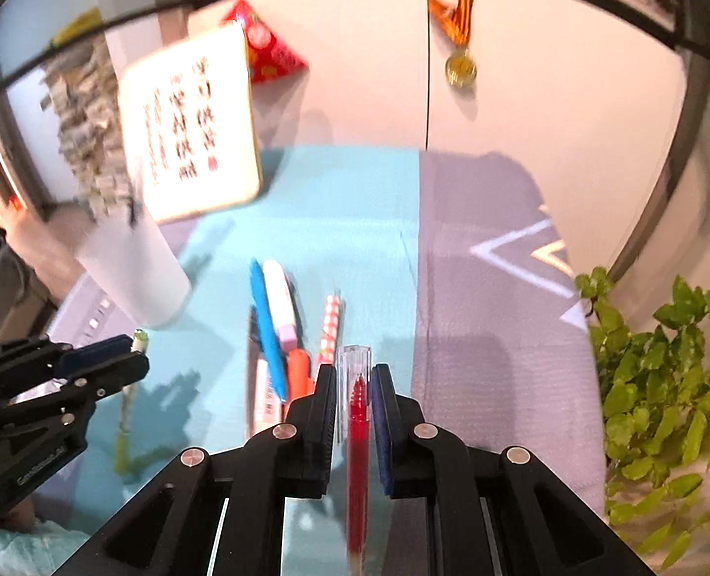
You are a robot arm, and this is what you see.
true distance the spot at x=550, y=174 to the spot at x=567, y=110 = 148 mm
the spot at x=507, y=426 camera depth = 165 mm
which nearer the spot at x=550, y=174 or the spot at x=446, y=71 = the spot at x=446, y=71
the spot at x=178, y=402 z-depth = 191 mm
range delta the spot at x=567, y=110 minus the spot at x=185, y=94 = 111 mm
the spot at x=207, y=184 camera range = 327 mm
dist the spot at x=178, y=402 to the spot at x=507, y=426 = 236 mm
